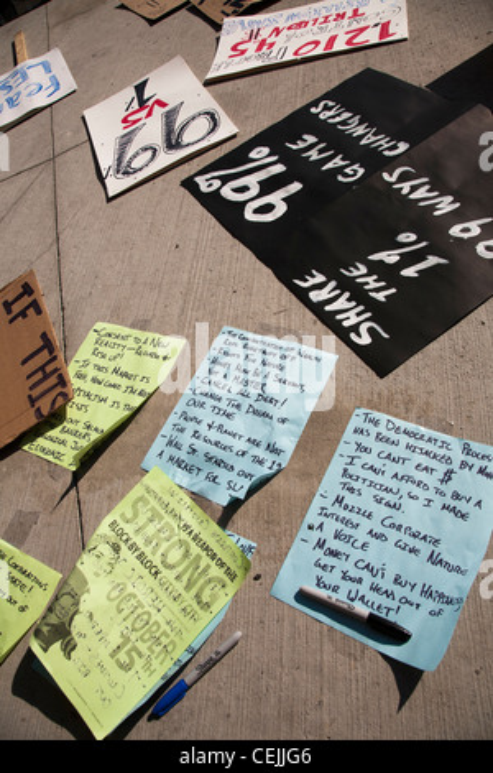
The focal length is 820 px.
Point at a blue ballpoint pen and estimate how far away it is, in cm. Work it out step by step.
Pixel: (193, 678)
Opposite edges: (150, 717), (240, 632)
Size in the image = √((240 − 150)² + (717 − 632)²) = 124 px
Actual size ≈ 13.6 cm
Distance = focal length × actual size / size in the image = 820 × 13.6 / 124 = 89.9 cm
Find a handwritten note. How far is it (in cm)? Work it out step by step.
Pixel: (137, 601)
Opposite edges: (74, 706), (196, 505)
Size in the image = √((196 − 74)² + (706 − 505)²) = 235 px
Actual size ≈ 27.1 cm
Distance = focal length × actual size / size in the image = 820 × 27.1 / 235 = 94.6 cm
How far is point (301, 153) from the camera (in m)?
1.309
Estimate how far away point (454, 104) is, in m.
1.293
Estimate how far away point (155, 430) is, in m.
1.098
